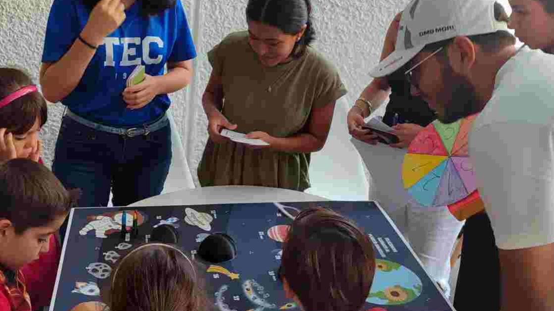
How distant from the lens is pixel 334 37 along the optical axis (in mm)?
3507

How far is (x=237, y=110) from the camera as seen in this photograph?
2377 mm

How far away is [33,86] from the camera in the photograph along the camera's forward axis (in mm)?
1917

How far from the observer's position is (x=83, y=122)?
7.14ft

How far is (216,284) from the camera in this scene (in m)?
1.55

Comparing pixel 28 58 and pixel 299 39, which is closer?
pixel 299 39

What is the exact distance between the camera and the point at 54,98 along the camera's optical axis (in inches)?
83.1

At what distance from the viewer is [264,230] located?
185cm

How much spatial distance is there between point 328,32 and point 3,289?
94.9 inches

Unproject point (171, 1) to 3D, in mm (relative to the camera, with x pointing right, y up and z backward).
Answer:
(-345, 503, -2222)

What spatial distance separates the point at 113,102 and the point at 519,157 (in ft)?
4.72

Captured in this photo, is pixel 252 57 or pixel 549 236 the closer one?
pixel 549 236

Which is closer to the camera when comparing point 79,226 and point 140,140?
point 79,226

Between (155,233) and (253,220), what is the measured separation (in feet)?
0.96

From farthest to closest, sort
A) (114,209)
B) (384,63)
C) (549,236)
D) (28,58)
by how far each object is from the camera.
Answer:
(28,58) → (114,209) → (384,63) → (549,236)

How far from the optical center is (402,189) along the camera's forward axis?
90.8 inches

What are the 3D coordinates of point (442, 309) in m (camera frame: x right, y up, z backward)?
(0.35, -0.33, -1.47)

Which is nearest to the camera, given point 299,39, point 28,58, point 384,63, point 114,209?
point 384,63

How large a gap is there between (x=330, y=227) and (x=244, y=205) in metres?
0.71

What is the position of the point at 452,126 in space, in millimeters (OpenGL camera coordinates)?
(439, 72, -1702)

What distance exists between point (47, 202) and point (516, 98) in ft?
3.21

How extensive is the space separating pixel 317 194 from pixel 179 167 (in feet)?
1.94

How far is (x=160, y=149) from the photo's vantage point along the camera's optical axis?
232 cm
